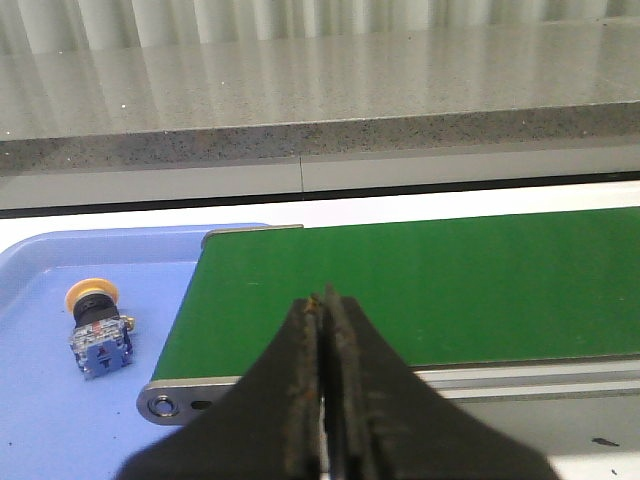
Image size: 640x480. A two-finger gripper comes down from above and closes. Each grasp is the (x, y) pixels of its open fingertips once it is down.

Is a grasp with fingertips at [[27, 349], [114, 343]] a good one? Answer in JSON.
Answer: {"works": false, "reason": "finger_hits_object"}

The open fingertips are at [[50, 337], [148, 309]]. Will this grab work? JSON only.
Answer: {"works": true}

